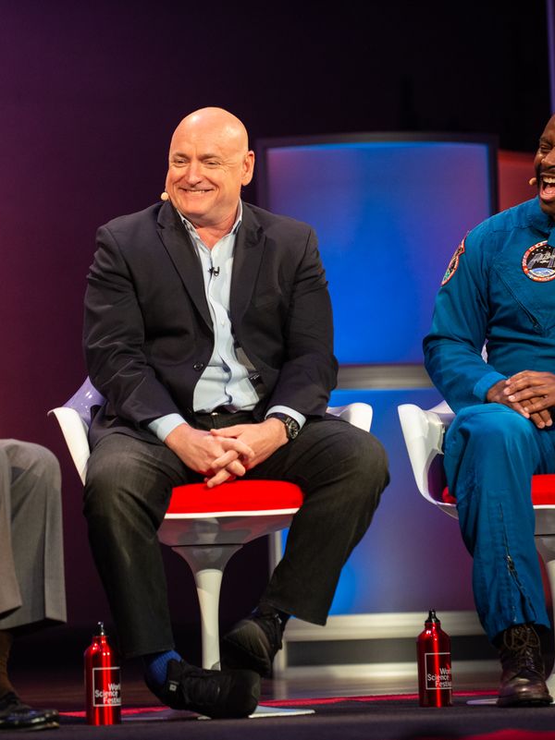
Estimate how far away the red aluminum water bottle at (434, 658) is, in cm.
683.2
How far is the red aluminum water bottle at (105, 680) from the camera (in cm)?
643.7
